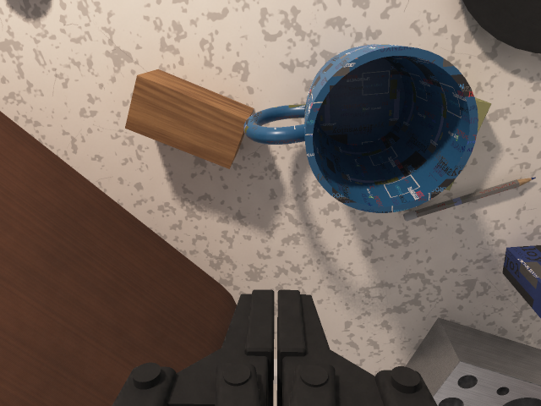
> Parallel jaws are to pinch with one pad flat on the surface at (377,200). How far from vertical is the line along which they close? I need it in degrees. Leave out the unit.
90
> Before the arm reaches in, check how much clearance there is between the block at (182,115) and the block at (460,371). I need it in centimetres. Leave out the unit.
26.2
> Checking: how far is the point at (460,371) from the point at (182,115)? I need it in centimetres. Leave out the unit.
32.4
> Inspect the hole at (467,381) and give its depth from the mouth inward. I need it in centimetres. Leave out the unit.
1.2
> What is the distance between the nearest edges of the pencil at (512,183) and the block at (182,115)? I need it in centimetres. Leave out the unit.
15.7
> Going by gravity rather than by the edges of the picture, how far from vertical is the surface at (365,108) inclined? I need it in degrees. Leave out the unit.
90
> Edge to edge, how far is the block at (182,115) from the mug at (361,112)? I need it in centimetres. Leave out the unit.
0.3
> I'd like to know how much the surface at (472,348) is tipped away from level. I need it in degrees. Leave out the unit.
90
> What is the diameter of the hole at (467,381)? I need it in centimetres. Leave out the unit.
1.7
